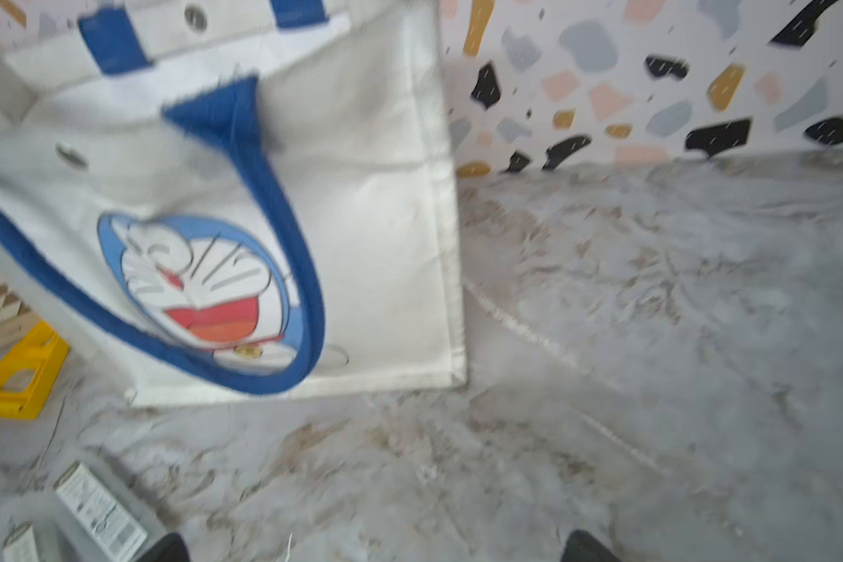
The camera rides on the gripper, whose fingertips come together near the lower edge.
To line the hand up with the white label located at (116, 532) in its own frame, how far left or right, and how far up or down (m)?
To line the gripper up with the white label located at (116, 532) in its own frame, it should move 0.195 m left and 0.162 m down.
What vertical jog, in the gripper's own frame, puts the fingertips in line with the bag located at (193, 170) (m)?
The up/down move of the end effector in its own frame that lines it up with the bag located at (193, 170) is 0.072 m up.
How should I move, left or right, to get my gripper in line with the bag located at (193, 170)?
The answer is left.
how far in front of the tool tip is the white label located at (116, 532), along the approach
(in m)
The white label located at (116, 532): 0.129 m.
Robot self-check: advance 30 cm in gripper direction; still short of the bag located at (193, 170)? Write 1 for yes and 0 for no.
0
